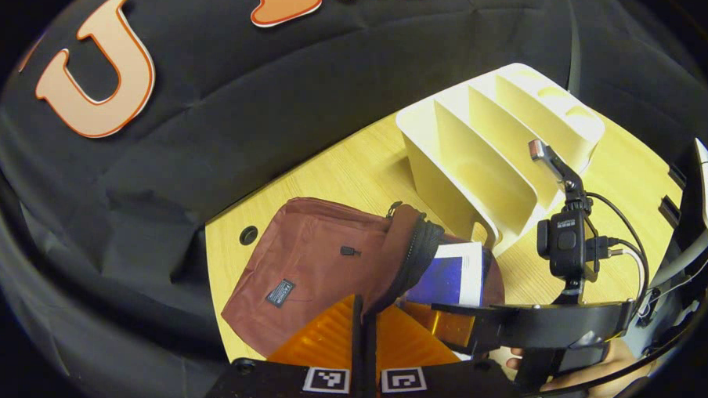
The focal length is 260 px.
**Question:** I need to know if point (467,117) is closer than 40 inches to the camera. Answer yes or no.
**Answer:** yes

**Question:** whats closer to the camera point (376,319) or point (442,82)
**Answer:** point (376,319)

**Question:** Checking: how far is point (204,179) from my camera right now? No need to be exact.
**Answer:** 19 inches

**Question:** Between point (554,132) and point (175,189), what's closest to the camera?
**Answer:** point (554,132)

**Question:** Guess how far point (202,124) is from the lens. No need to be exact.
**Answer:** 15 inches

**Question:** dist point (202,124) to point (204,179)? No need to be exact.
**Answer:** 6 inches

**Question:** How far is it from point (467,117) over to point (175,189)? No need to be exact.
**Answer:** 24 inches

**Question:** What's the spatial distance between point (442,82) and point (554,132)? No need to be exact.
**Answer:** 14 inches

